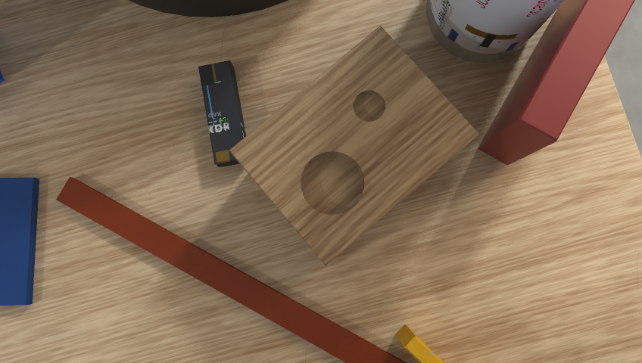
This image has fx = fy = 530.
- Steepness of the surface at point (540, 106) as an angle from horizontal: 0°
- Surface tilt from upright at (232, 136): 90°
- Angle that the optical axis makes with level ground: 83°
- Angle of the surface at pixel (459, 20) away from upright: 0°
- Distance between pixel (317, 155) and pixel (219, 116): 0.08 metres
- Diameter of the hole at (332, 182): 0.03 metres
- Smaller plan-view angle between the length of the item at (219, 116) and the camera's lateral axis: 79°
